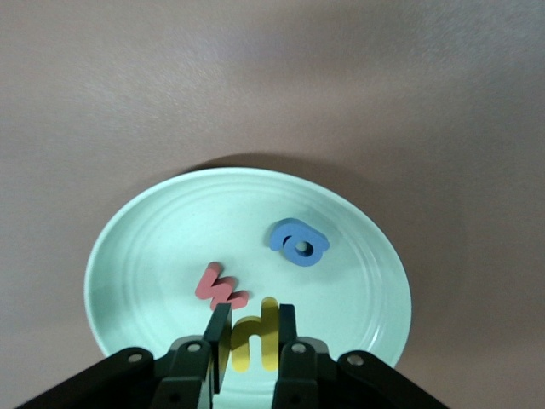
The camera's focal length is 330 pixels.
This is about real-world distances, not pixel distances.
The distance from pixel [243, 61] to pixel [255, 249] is 4 inches.
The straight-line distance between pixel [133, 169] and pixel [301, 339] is 5 inches.
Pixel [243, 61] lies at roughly 7 inches from the camera.
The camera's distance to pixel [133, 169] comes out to 8 inches.
